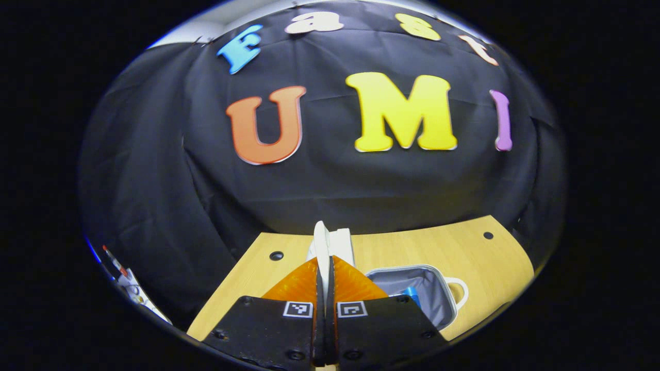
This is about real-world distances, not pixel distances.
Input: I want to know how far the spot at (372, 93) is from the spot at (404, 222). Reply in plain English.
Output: Approximately 50.0 centimeters.
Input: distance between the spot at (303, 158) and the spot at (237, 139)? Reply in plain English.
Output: That's roughly 25.2 centimeters.
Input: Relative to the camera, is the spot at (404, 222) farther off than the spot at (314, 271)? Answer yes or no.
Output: yes
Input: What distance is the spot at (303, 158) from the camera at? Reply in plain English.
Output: It's roughly 49.0 centimeters from the lens.
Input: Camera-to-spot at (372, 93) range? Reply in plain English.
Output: I'd estimate 37.9 centimeters.
